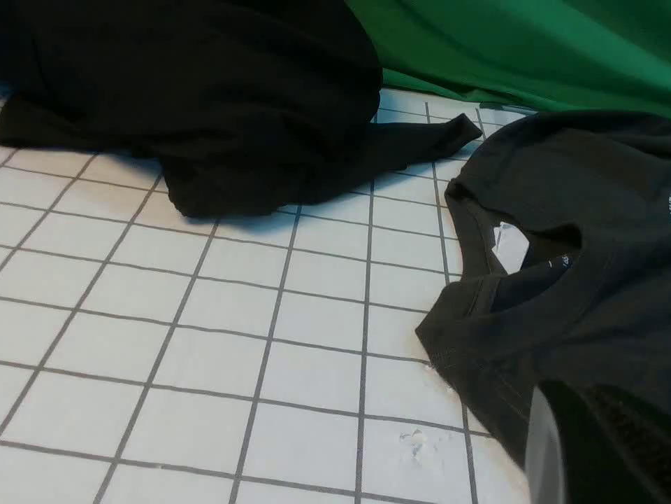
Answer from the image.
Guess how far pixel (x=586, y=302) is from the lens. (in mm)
346 mm
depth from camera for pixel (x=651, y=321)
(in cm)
35 cm
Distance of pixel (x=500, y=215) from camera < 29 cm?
No
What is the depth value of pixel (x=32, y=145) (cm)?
43 cm
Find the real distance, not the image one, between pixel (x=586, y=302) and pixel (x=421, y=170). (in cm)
18 cm
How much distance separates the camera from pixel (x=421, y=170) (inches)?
19 in
